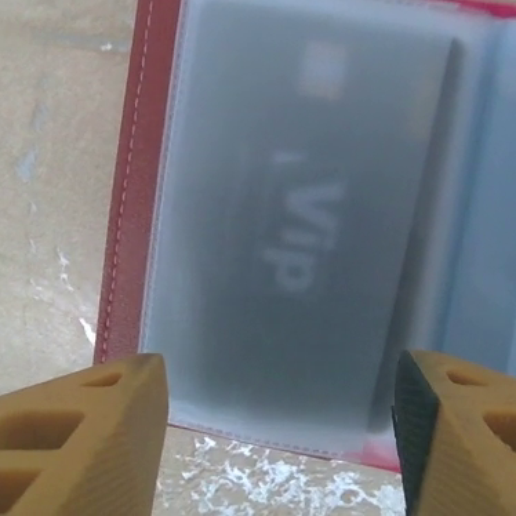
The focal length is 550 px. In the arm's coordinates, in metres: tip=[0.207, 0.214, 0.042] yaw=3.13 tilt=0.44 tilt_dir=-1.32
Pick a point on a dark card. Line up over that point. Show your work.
Dark card: pixel (306, 226)
Spot straight below the gripper: (299, 332)
Gap right in the picture ≈ 0.002 m
Gap up in the picture ≈ 0.024 m
Picture right, in the arm's axes = (cos(yaw), sin(yaw)) = (cos(3.13), sin(3.13)) = (-1.000, 0.012)
Picture up, in the arm's axes = (-sin(yaw), cos(yaw)) = (-0.012, -1.000)
Move = gap right × picture right + gap up × picture up = 0.002 × (-1.000, 0.012) + 0.024 × (-0.012, -1.000) = (-0.002, -0.024) m
New position = tip + move = (0.207, 0.214) + (-0.002, -0.024) = (0.205, 0.190) m
Length of the move = √((-0.002)² + (-0.024)²) = 0.024 m
Lined up to begin with (within 0.02 m)? 0.024 ≥ 0.02, so no
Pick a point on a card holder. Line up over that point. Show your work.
Card holder: pixel (507, 242)
Spot straight below the gripper: (299, 332)
Gap right in the picture ≈ 0.044 m
Gap up in the picture ≈ 0.021 m
Picture right, in the arm's axes = (cos(yaw), sin(yaw)) = (cos(3.13), sin(3.13)) = (-1.000, 0.012)
Picture up, in the arm's axes = (-sin(yaw), cos(yaw)) = (-0.012, -1.000)
Move = gap right × picture right + gap up × picture up = 0.044 × (-1.000, 0.012) + 0.021 × (-0.012, -1.000) = (-0.044, -0.020) m
New position = tip + move = (0.207, 0.214) + (-0.044, -0.020) = (0.163, 0.194) m
Length of the move = √((-0.044)² + (-0.020)²) = 0.048 m
Lined up to begin with (within 0.02 m)? 0.048 ≥ 0.02, so no
